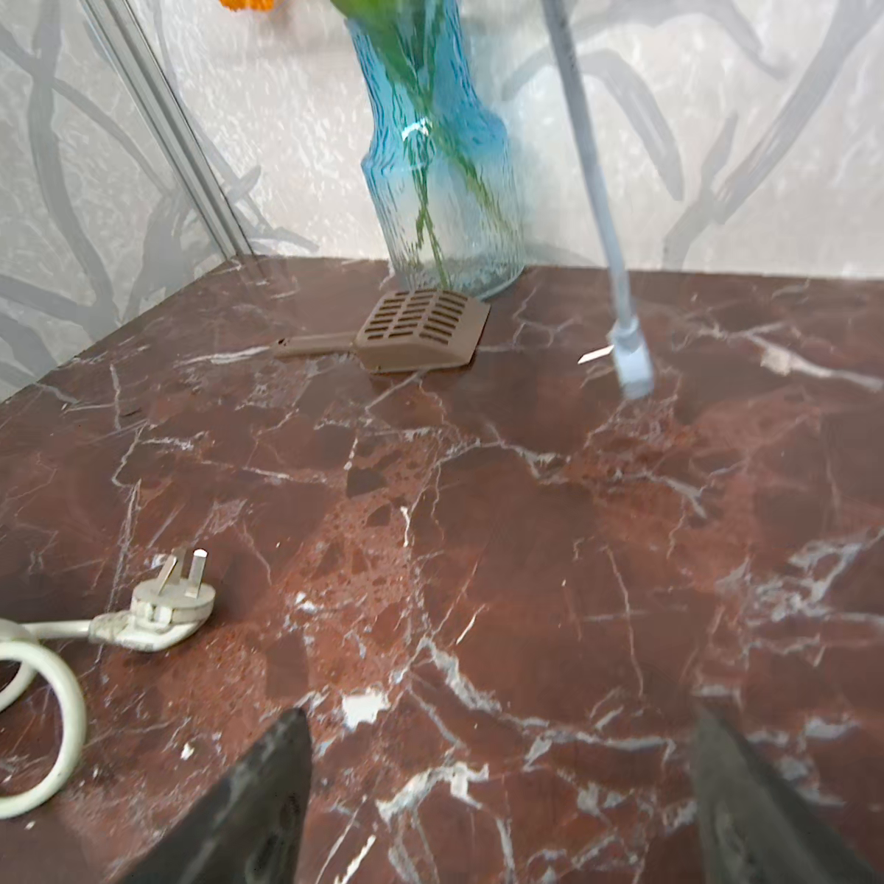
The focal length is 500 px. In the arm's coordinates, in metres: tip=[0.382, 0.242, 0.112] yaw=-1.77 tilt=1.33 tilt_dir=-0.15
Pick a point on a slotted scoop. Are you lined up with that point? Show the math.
Slotted scoop: at (421, 329)
Going straight down, the gripper lands at: (564, 867)
Gap right in the image ≈ -0.075 m
Gap up in the image ≈ 0.301 m
Image right, in the arm's axes = (cos(yaw), sin(yaw)) = (cos(-1.77), sin(-1.77)) = (-0.198, -0.980)
Image up, in the arm's axes = (-sin(yaw), cos(yaw)) = (0.980, -0.198)
Move = gap right × image right + gap up × image up = -0.075 × (-0.198, -0.980) + 0.301 × (0.980, -0.198) = (0.310, 0.014) m
New position = tip + move = (0.382, 0.242) + (0.310, 0.014) = (0.692, 0.256) m
Distance to move = √(0.310² + 0.014²) = 0.310 m
Lined up (within 0.02 m)? 0.310 ≥ 0.02, so no
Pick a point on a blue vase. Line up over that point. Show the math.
Blue vase: at (436, 167)
Going straight down, the gripper lands at: (564, 867)
Gap right in the image ≈ -0.049 m
Gap up in the image ≈ 0.395 m
Image right, in the arm's axes = (cos(yaw), sin(yaw)) = (cos(-1.77), sin(-1.77)) = (-0.198, -0.980)
Image up, in the arm's axes = (-sin(yaw), cos(yaw)) = (0.980, -0.198)
Move = gap right × image right + gap up × image up = -0.049 × (-0.198, -0.980) + 0.395 × (0.980, -0.198) = (0.397, -0.030) m
New position = tip + move = (0.382, 0.242) + (0.397, -0.030) = (0.779, 0.212) m
Distance to move = √(0.397² + (-0.030)²) = 0.398 m
Lined up before the move (within 0.02 m)? 0.398 ≥ 0.02, so no
